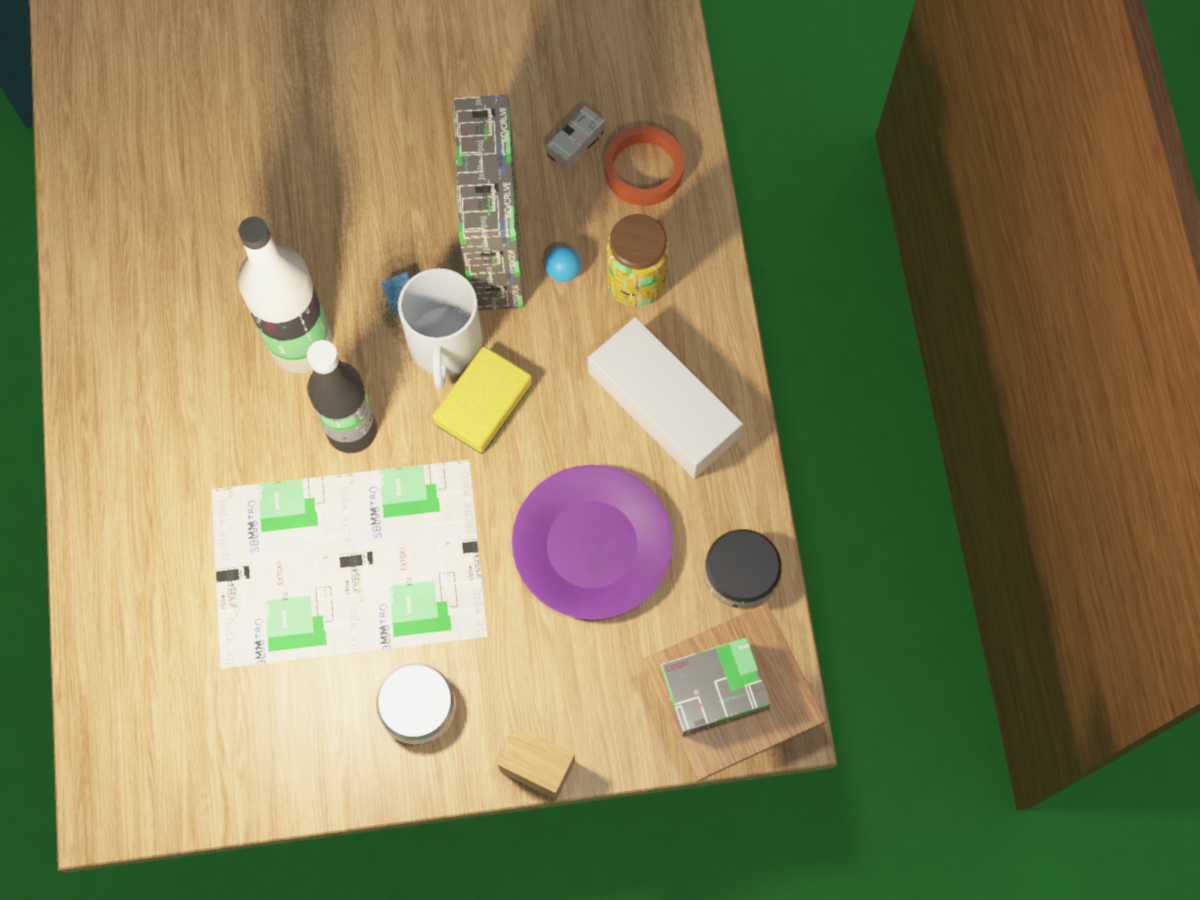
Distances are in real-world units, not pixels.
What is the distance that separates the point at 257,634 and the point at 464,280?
46.0 centimetres

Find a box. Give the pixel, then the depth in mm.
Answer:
[714, 686], 1785 mm

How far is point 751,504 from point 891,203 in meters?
1.014

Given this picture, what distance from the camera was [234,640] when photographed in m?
1.950

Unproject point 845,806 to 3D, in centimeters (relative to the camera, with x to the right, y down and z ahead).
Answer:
(35.8, 51.9, 254.8)

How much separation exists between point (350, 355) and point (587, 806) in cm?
84.3

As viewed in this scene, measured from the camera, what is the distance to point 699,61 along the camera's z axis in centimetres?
219.3

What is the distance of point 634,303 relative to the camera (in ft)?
6.782

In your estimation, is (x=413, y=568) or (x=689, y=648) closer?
(x=689, y=648)

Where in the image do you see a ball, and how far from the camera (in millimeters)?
(563, 264), 2056 millimeters

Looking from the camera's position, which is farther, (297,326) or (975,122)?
(975,122)

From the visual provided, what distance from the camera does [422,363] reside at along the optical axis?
2038mm

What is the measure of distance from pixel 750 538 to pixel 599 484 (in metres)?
0.184

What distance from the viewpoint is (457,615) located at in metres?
1.959

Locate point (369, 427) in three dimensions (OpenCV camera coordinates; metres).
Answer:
(-0.262, -0.026, 1.986)

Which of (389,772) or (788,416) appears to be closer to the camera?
(389,772)

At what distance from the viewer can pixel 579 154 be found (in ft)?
7.013

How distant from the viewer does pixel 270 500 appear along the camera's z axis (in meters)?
2.003

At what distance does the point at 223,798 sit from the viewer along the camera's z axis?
6.211ft
